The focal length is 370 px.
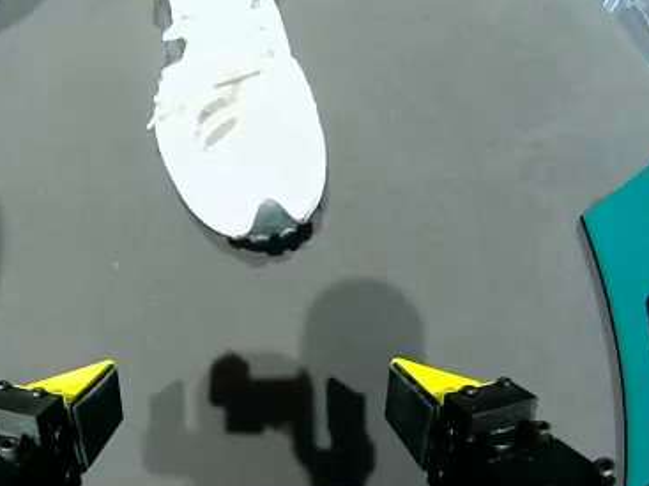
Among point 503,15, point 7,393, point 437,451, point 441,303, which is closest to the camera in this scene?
point 7,393

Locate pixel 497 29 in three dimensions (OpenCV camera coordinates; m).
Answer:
(0.197, -0.221, 0.322)

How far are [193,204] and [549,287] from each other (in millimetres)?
249

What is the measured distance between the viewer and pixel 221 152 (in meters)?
0.189

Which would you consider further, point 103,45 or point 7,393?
point 103,45

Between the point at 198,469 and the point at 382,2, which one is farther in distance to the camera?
the point at 382,2

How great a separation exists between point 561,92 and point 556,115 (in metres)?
0.040

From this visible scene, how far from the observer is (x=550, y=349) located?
0.737 feet

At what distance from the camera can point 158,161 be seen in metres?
0.247

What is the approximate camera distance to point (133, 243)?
0.743 feet

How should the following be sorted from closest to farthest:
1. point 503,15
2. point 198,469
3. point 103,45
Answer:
point 198,469 < point 103,45 < point 503,15

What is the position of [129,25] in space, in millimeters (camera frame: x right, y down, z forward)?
(-187, -223, 295)

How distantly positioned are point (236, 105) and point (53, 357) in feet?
0.673

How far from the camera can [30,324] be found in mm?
201

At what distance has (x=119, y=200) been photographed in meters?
0.235

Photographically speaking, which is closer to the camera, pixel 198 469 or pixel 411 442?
pixel 411 442

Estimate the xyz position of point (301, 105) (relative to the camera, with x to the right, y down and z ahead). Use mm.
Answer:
(-11, -77, 200)

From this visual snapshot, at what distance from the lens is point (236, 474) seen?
0.187m

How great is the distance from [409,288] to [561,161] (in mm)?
188

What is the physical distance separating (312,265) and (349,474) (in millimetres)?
132

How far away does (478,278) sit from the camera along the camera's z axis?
0.237 metres

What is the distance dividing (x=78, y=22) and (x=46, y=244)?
0.273 metres

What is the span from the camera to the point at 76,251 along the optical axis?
0.724ft
